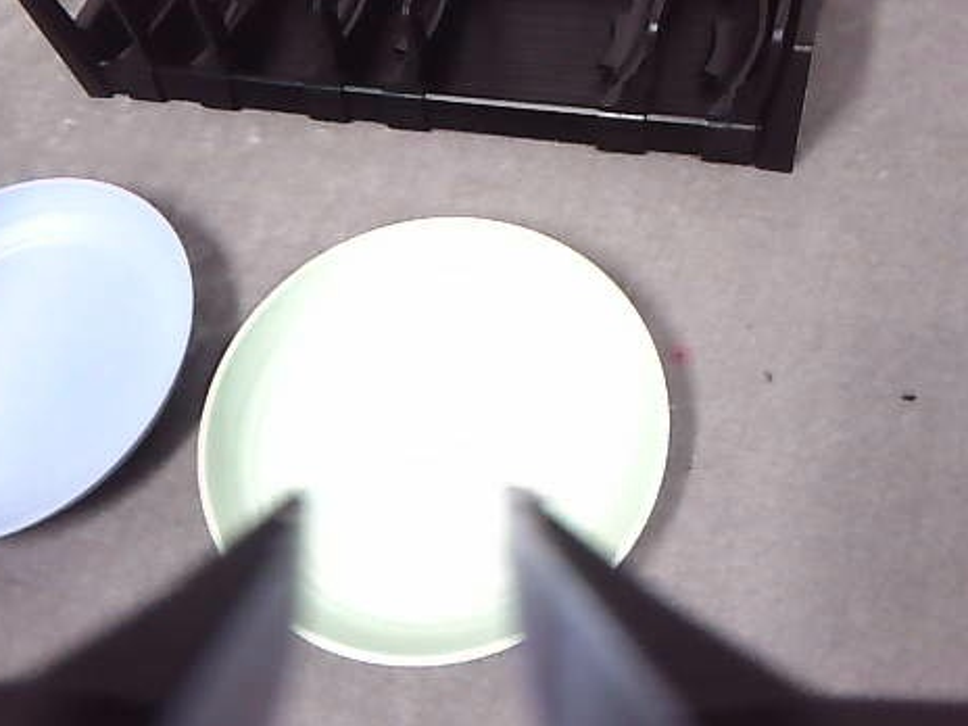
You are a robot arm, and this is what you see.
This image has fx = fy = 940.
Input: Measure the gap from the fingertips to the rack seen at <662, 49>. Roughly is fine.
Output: roughly 40 cm
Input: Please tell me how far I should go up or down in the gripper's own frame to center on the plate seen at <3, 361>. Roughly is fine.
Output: 12 cm down
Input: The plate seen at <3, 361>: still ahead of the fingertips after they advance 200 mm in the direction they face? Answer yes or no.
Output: yes
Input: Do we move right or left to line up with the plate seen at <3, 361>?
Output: left
